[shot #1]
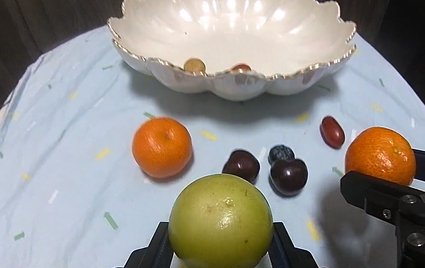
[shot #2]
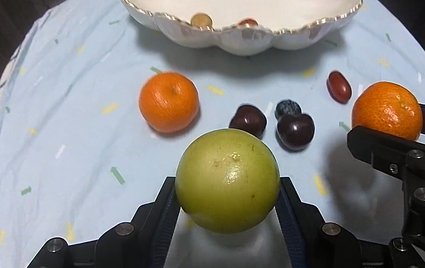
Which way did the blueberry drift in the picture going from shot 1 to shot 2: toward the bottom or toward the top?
toward the top

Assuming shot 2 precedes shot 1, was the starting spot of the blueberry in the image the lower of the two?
no

